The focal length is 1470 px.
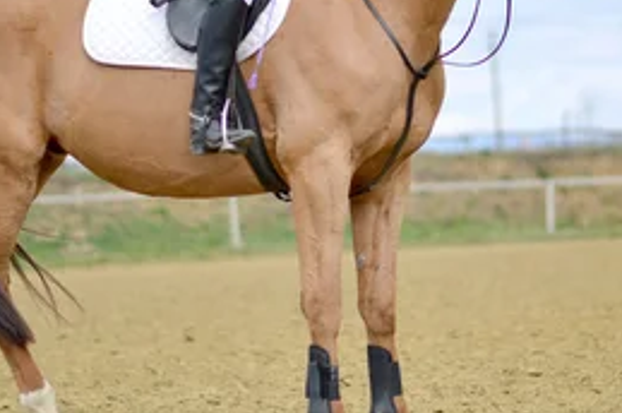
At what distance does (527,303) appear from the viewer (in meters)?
15.2

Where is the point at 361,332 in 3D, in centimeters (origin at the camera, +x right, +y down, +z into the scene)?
(46, 115, 1358)

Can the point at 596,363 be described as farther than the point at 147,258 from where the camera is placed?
No

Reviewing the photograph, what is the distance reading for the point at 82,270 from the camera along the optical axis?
23.2 meters

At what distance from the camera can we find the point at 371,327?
23.8ft

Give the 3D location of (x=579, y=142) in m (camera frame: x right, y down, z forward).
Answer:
(7.71, -1.82, 42.02)

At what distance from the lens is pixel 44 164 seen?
8060mm

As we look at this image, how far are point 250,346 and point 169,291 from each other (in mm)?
6082

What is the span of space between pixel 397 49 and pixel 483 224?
23134 mm

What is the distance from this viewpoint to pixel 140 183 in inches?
298

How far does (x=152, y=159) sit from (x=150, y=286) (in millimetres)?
12111

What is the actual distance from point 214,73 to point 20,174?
144 centimetres

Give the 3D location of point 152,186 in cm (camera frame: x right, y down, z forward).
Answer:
(-81, -11, 755)

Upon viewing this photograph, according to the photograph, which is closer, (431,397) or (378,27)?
(378,27)

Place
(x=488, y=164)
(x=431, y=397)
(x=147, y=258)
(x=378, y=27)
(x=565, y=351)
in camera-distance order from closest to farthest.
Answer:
(x=378, y=27)
(x=431, y=397)
(x=565, y=351)
(x=147, y=258)
(x=488, y=164)

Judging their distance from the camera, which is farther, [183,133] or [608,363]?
[608,363]

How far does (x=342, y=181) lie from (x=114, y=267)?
1710 centimetres

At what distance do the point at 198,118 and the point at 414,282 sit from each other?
11986 millimetres

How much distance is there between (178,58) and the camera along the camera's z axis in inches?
285

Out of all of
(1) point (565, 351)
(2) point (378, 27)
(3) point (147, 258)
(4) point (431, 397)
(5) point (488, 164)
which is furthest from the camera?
(5) point (488, 164)

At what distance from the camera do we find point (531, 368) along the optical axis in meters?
10.4

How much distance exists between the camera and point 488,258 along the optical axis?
2239 cm

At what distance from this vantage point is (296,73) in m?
6.96
